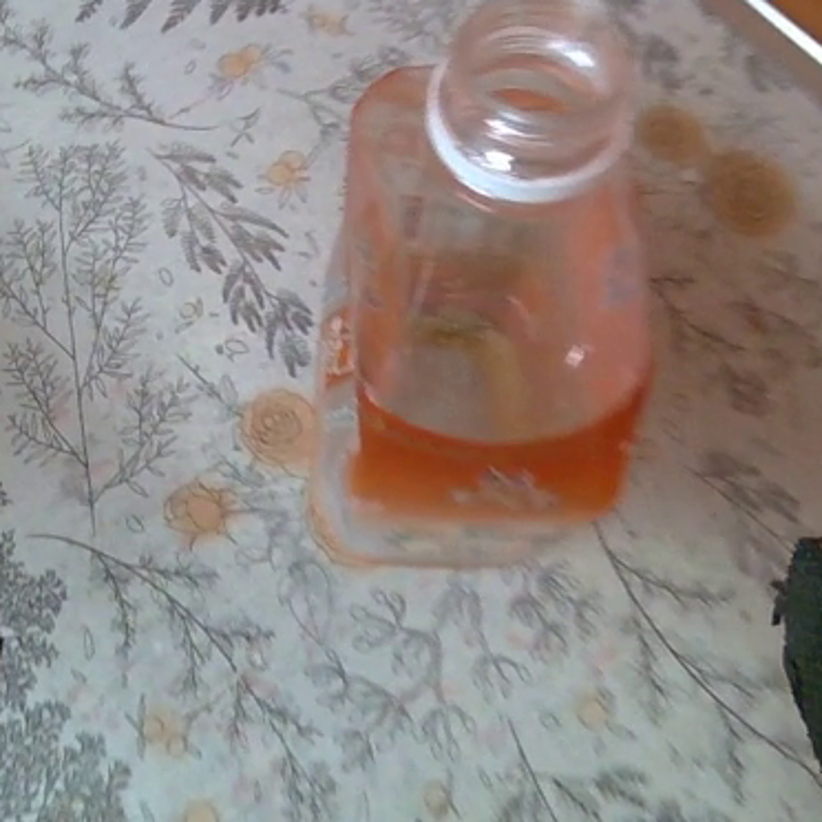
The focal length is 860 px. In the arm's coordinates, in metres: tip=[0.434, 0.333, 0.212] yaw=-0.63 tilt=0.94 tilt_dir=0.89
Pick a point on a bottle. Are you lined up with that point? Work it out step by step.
Bottle: at (502, 314)
Spot straight below the gripper: (344, 680)
Offset right in the picture ≈ 0.022 m
Offset up in the picture ≈ 0.048 m
Picture right, in the arm's axes = (cos(yaw), sin(yaw)) = (cos(-0.63), sin(-0.63)) = (0.808, -0.589)
Picture up, in the arm's axes = (-sin(yaw), cos(yaw)) = (0.589, 0.808)
Move = offset right × picture right + offset up × picture up = 0.022 × (0.808, -0.589) + 0.048 × (0.589, 0.808) = (0.046, 0.026) m
New position = tip + move = (0.434, 0.333) + (0.046, 0.026) = (0.480, 0.359) m
Distance to move = √(0.046² + 0.026²) = 0.053 m
Lined up (within 0.02 m)? 0.053 ≥ 0.02, so no
